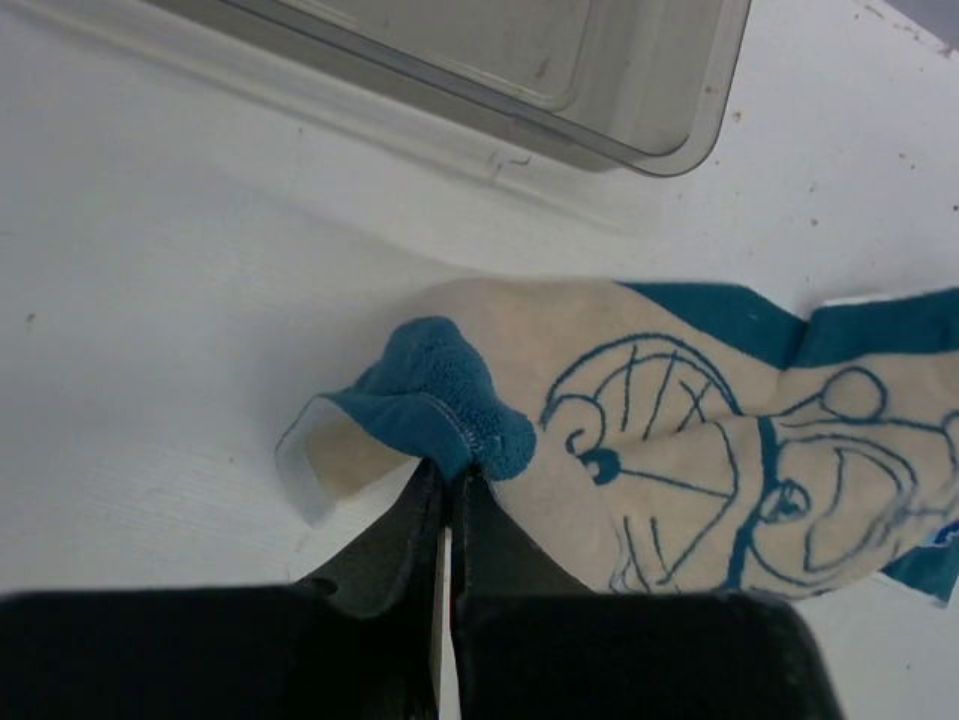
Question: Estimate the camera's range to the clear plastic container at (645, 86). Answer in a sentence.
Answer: The clear plastic container at (645, 86) appears at a camera distance of 15.3 inches.

